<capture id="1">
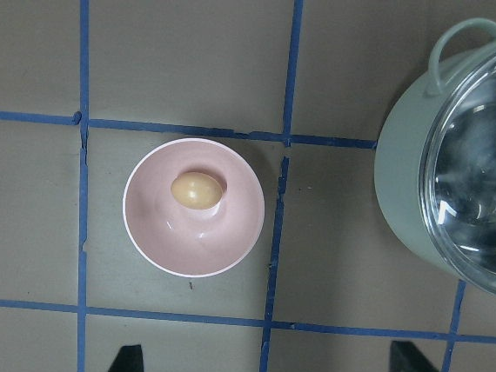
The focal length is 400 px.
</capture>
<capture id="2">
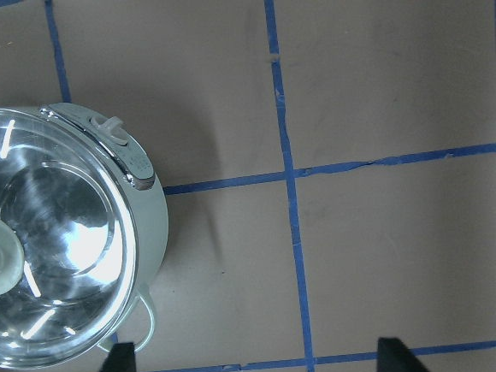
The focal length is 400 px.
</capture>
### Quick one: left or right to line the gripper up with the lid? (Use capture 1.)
right

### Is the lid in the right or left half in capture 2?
left

